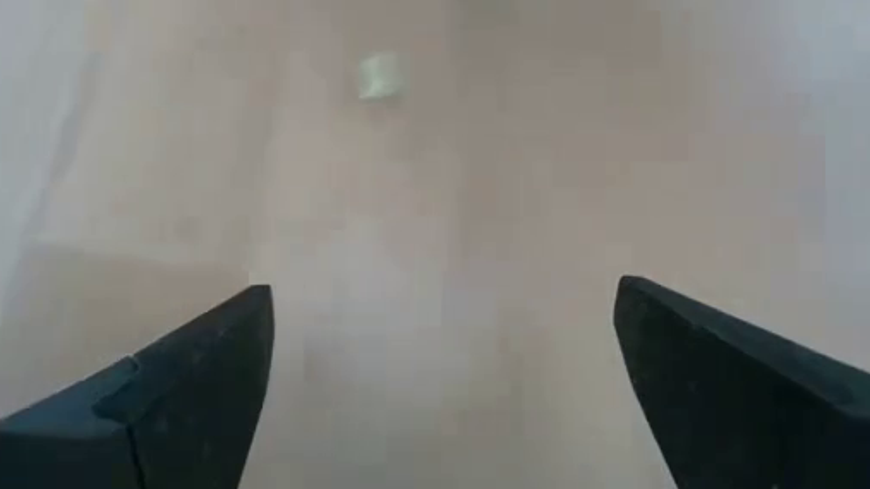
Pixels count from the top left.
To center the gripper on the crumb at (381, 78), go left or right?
left
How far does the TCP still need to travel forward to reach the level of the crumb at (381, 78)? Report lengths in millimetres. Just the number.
48
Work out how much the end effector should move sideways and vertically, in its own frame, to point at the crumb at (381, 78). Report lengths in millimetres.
left by 12, up by 41
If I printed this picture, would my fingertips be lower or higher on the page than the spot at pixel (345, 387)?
higher
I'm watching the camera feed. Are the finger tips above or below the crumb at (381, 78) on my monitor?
below
